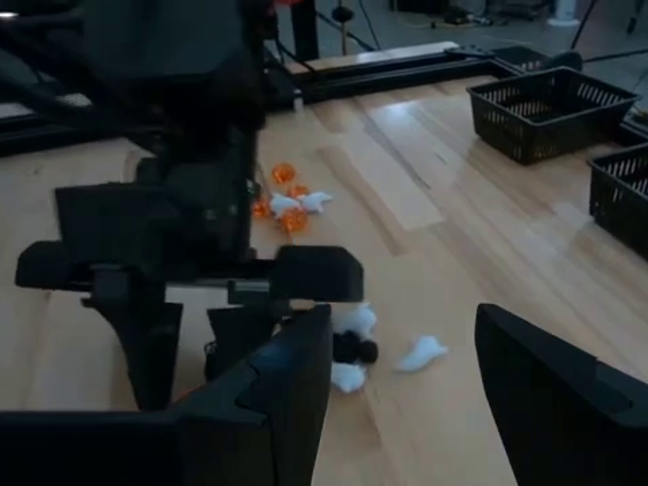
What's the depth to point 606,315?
It's about 285 mm away.
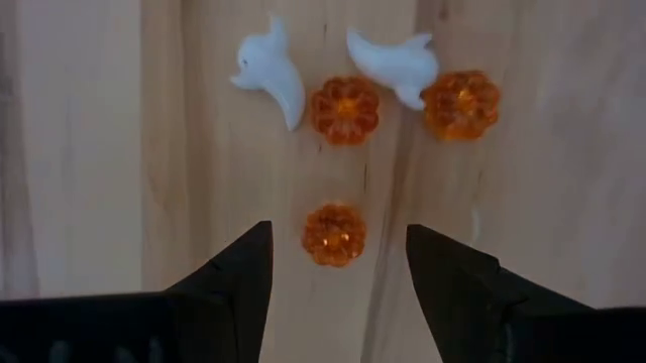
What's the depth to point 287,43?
It's about 112 mm away.
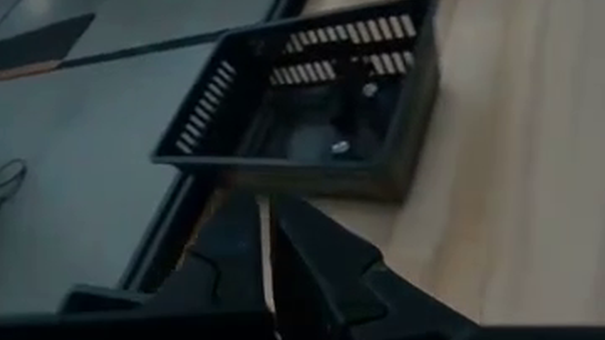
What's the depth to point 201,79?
It's about 346 mm away.
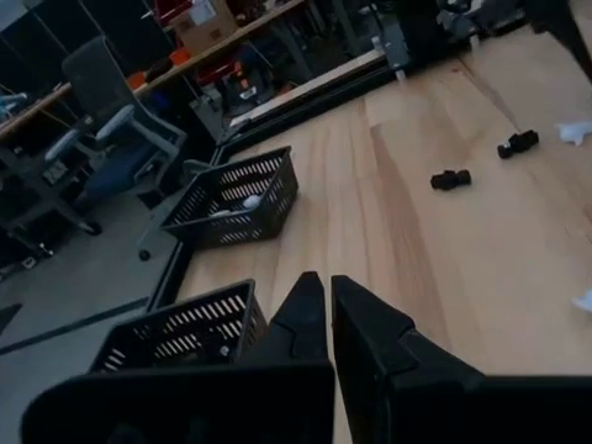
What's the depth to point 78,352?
It's about 2088 mm away.
